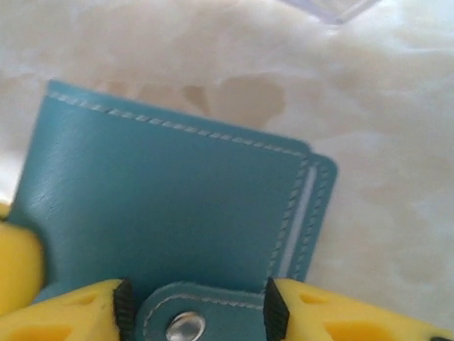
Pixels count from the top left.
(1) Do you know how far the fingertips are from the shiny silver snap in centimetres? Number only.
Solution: 0.9
